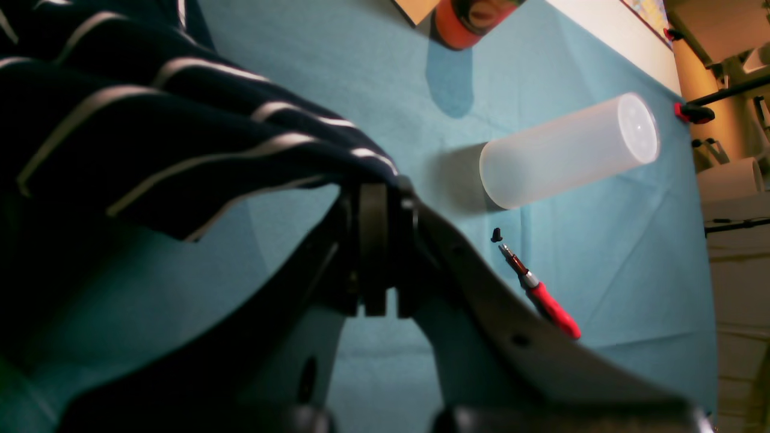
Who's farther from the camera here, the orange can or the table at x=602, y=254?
table
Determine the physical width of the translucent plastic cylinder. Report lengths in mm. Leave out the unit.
64
